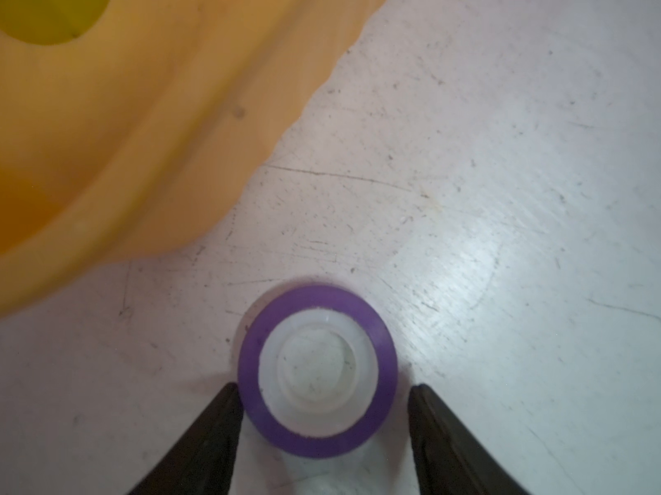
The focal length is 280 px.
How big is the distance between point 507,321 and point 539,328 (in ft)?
0.040

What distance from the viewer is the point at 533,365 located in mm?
103

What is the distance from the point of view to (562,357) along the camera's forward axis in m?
0.104

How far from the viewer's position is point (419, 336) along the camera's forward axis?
101 mm

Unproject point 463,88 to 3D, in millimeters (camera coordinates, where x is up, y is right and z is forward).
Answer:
(55, 49, 103)

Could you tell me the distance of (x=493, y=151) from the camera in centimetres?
10.3

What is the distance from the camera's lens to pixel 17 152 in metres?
0.092

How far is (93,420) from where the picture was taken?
0.310 ft

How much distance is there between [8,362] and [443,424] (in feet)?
0.467

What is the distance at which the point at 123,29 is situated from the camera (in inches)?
3.73

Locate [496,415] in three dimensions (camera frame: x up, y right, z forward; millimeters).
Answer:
(-57, 60, 102)

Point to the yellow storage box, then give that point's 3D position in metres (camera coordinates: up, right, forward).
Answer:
(55, 172), at (0.024, -0.095, 0.093)

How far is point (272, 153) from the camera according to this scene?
3.87 inches

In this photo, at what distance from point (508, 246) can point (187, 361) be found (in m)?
0.122

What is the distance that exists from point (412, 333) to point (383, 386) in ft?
0.066
